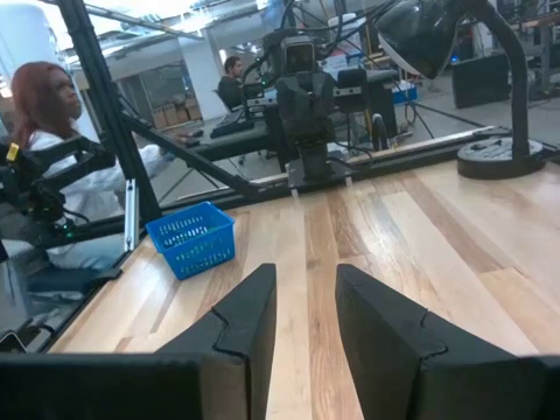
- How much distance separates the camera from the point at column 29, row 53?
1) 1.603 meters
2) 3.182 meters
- 2)
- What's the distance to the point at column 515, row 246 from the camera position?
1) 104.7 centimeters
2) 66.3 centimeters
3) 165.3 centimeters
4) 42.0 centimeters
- 4)
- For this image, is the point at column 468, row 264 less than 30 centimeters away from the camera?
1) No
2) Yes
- 1)
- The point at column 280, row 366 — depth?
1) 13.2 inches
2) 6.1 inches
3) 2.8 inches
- 1)
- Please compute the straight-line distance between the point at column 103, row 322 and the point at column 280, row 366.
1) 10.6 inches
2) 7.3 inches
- 1)
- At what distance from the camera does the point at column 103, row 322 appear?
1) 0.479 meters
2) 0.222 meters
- 1)
